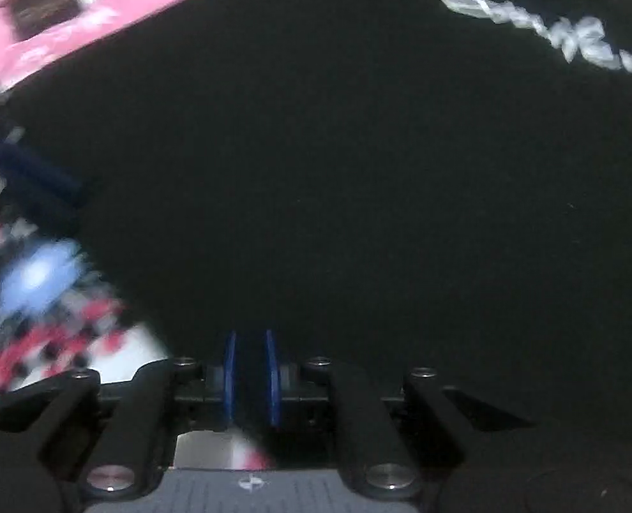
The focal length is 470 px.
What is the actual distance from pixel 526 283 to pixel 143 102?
22.5 cm

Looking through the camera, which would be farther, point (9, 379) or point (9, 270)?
point (9, 270)

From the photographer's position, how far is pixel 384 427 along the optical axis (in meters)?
0.075

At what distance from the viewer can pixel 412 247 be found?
189 mm

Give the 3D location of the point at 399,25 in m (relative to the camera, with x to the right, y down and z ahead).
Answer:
(0.063, -0.160, 0.306)

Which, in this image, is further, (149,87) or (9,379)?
(149,87)

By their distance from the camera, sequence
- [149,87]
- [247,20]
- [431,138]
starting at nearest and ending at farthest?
1. [431,138]
2. [149,87]
3. [247,20]

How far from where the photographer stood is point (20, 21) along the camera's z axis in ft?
1.202

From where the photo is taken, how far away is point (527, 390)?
0.149 meters

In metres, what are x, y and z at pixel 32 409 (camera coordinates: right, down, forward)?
(-0.051, 0.029, 0.074)

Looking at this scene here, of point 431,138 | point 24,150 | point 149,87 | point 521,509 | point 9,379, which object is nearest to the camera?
point 521,509

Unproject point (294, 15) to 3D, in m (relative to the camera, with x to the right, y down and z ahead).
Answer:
(-0.012, -0.173, 0.315)

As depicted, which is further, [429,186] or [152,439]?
[429,186]

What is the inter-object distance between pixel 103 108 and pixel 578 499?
0.948 ft

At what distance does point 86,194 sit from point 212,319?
102 millimetres

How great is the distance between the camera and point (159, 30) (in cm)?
30.5

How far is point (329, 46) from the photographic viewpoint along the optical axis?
0.289 meters

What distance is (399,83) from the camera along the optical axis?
260mm

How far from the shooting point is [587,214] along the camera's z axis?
19.4cm

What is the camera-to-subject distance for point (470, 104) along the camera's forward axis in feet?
0.808

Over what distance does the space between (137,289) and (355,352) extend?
0.303ft

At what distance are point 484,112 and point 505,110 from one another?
0.014 m

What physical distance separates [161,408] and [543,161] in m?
0.210
